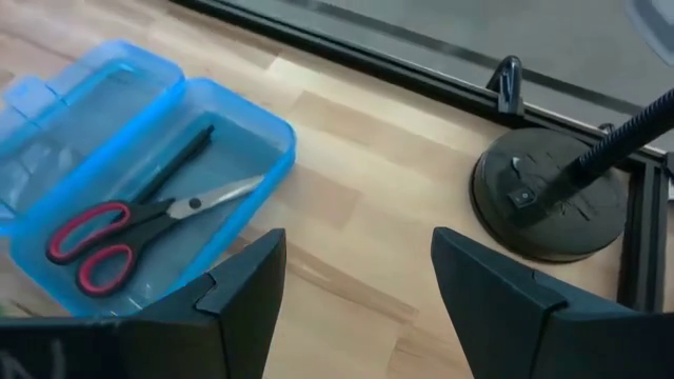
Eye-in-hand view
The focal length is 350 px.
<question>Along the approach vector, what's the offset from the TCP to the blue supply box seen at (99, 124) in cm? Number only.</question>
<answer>26.5</answer>
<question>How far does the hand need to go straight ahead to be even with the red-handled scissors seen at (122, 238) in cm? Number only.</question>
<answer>15.3</answer>
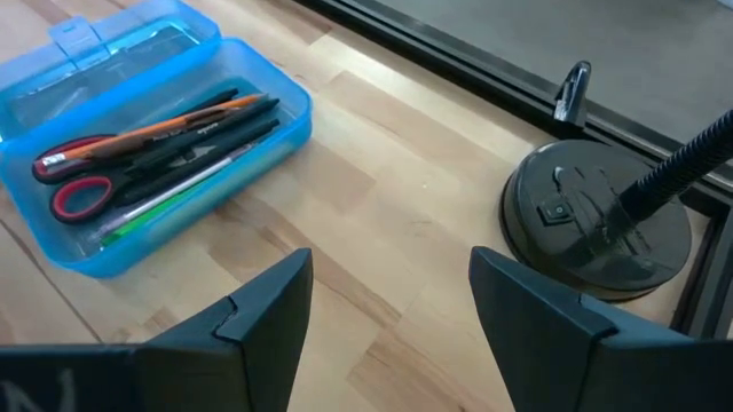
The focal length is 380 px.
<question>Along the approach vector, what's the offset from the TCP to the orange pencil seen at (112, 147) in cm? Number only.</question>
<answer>19.1</answer>
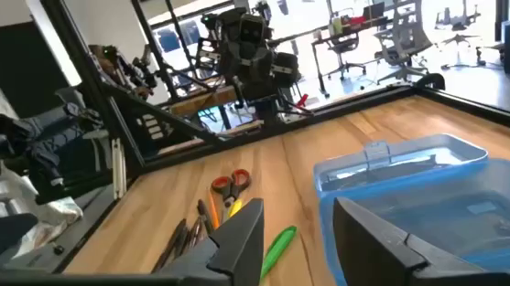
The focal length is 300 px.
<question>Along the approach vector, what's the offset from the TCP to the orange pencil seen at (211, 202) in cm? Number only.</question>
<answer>35.2</answer>
